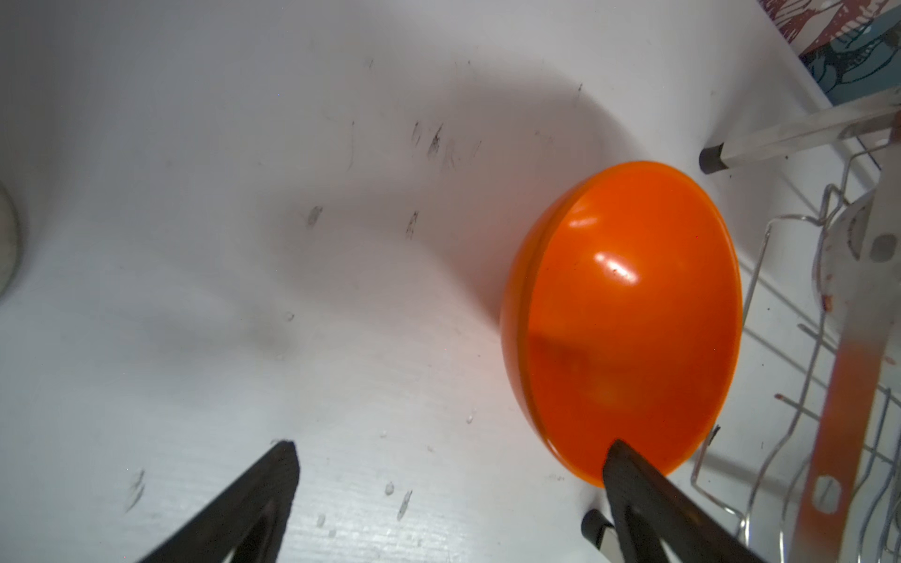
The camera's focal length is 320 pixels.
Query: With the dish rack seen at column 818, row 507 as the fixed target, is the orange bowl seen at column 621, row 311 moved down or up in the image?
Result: down
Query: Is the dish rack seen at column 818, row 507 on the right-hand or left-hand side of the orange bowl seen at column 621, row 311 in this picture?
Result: right
